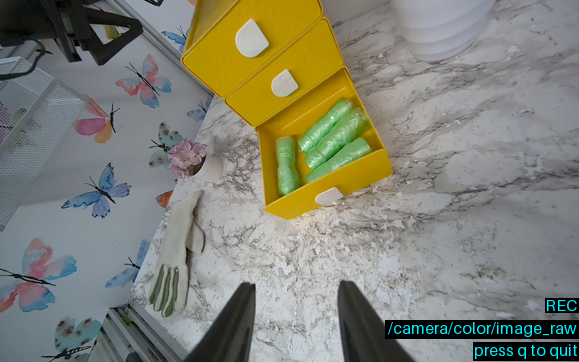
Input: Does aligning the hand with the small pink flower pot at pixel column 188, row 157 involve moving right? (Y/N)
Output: N.
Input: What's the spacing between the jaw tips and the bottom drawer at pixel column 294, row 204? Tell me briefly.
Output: 0.213 m from the fingertips.
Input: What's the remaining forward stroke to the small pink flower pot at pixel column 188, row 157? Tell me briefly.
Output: 0.354 m.
